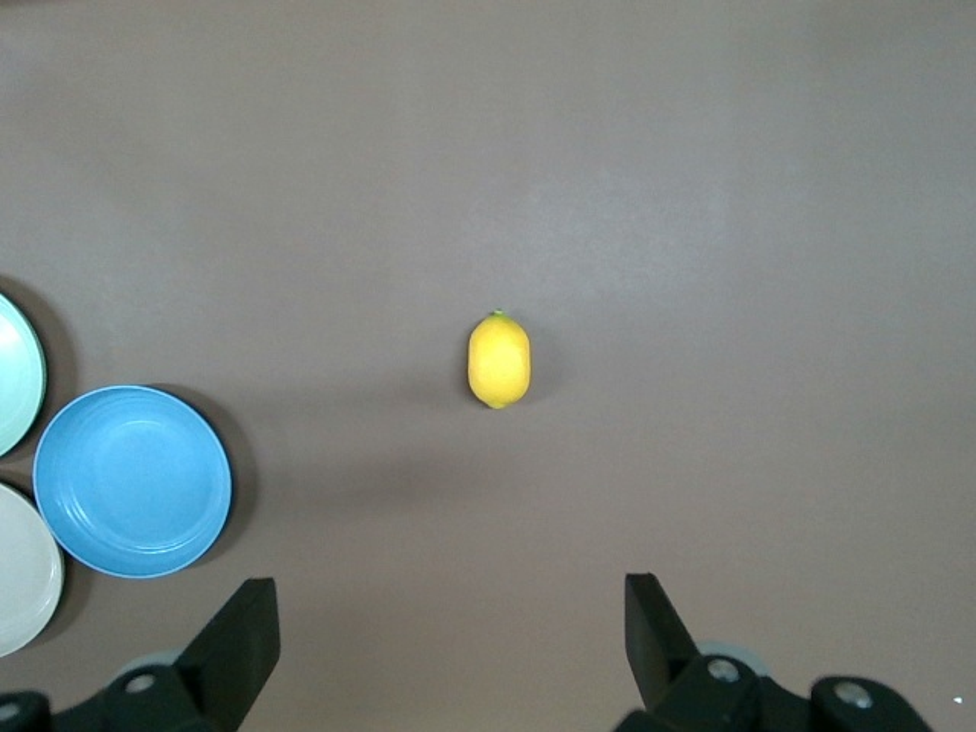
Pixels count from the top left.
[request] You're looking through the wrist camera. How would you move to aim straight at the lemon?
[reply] Right by 21mm and up by 19mm
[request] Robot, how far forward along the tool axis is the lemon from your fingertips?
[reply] 377mm
